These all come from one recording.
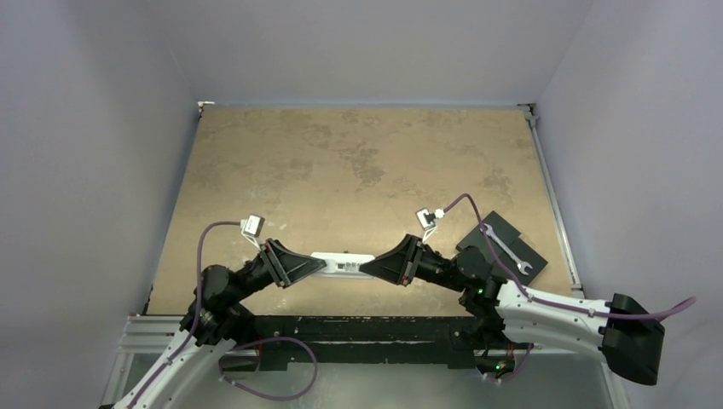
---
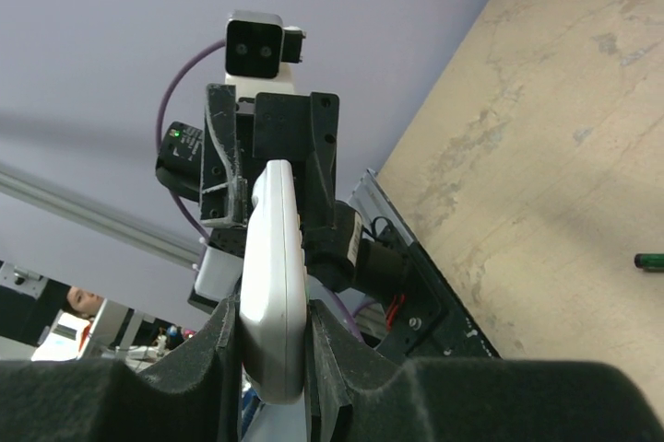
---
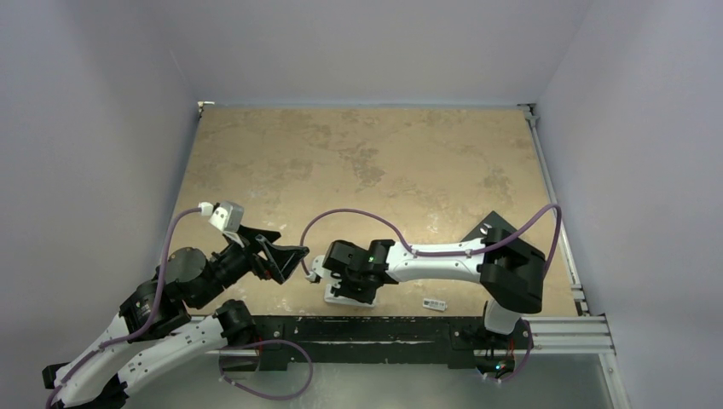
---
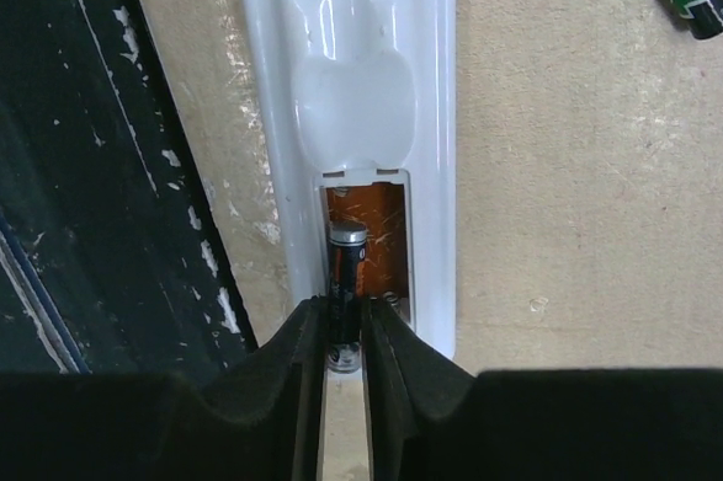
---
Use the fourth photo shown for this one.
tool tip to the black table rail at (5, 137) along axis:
3.4 centimeters
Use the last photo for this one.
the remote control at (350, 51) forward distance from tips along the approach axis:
2.3 centimeters
